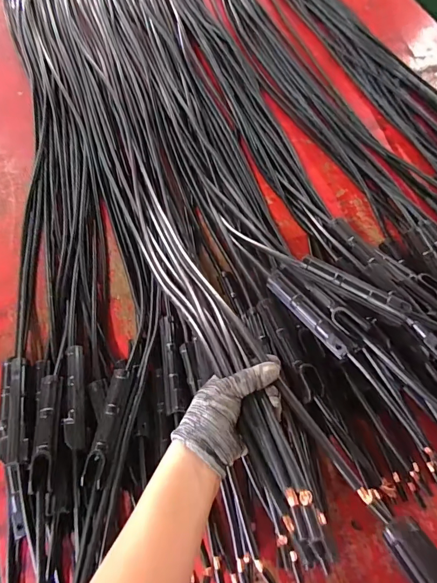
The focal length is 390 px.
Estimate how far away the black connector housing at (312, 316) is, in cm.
54.4
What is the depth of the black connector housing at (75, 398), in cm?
56.5
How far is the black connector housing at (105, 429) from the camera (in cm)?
53.7
